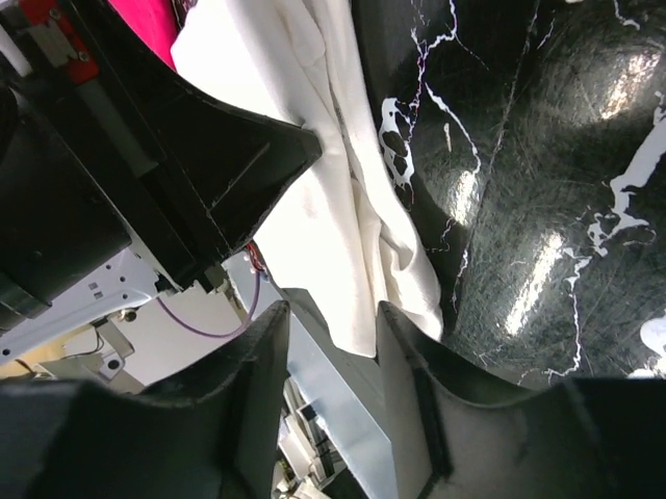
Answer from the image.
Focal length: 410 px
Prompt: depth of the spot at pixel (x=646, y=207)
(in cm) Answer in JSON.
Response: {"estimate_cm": 10.8}

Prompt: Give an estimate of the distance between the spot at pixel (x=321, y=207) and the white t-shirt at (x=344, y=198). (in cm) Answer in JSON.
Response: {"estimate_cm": 1.4}

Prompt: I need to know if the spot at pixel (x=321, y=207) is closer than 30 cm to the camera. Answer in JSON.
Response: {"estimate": true}

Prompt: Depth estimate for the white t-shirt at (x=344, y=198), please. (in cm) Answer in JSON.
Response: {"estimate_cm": 21.2}

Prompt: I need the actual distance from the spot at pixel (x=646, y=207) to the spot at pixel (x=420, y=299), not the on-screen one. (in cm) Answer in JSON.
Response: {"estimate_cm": 11.3}

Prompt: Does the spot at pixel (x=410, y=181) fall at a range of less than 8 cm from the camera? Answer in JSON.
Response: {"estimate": false}

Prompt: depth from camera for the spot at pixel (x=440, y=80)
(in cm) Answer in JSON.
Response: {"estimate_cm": 14.8}

